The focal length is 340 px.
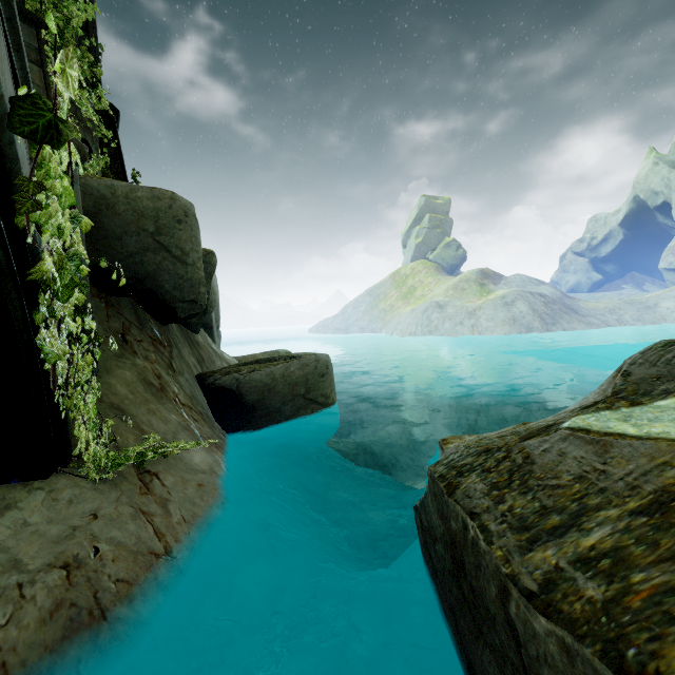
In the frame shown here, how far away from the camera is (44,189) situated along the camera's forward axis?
1966 millimetres

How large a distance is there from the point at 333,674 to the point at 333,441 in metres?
19.3

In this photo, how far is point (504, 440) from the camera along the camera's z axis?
2.64m

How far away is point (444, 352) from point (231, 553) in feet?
107

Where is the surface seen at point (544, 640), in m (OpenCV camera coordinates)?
(0.79, 1.16, 1.29)

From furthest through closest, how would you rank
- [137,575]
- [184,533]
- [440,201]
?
[440,201], [184,533], [137,575]

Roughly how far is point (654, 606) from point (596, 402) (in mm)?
1804

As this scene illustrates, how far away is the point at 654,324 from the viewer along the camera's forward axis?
34000 millimetres

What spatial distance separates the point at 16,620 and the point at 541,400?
28262 millimetres

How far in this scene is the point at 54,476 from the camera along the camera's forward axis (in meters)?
3.70

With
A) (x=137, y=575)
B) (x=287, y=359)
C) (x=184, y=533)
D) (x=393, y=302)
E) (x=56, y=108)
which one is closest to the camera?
(x=56, y=108)

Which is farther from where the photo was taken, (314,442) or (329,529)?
(314,442)

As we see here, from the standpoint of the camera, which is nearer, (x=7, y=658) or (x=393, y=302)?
(x=7, y=658)

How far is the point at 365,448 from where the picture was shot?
22.0 meters

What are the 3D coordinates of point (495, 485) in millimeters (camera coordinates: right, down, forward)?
(1018, 957, 2180)

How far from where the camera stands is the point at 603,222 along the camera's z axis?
6303cm

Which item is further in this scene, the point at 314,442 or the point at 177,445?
the point at 314,442

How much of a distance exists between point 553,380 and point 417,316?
16.3 m

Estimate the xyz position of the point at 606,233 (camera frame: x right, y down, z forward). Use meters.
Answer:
(47.51, -18.31, 59.50)

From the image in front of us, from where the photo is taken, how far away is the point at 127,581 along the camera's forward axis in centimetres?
316

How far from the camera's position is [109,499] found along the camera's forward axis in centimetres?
376

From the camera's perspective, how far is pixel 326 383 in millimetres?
9281

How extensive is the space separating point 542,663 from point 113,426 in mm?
5147
